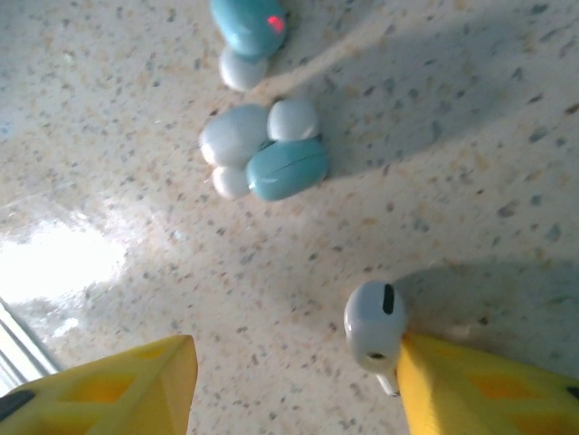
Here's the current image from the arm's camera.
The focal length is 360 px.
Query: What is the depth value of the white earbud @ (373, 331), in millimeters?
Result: 85 millimetres
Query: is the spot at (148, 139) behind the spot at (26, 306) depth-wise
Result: no
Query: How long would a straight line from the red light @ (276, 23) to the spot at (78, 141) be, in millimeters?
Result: 105 millimetres
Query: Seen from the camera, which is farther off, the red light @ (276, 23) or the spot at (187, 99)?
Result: the spot at (187, 99)
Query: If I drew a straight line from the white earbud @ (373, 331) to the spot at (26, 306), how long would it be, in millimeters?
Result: 214 millimetres
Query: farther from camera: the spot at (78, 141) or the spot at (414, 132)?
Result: the spot at (78, 141)
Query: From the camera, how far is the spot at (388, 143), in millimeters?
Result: 86 millimetres
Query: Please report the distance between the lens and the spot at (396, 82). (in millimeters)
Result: 82 millimetres
